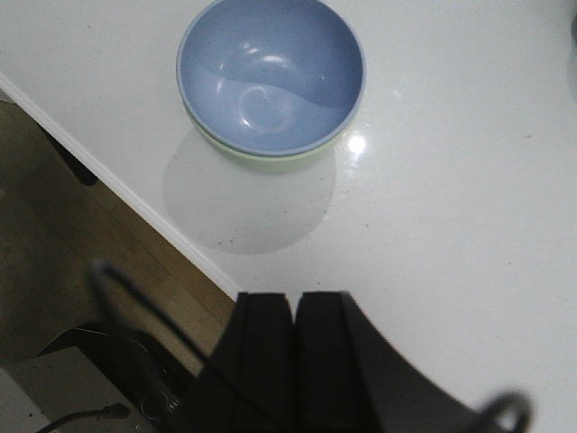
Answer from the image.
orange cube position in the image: Not in view.
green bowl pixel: column 270, row 162
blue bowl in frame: Yes.
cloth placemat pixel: Not in this picture.
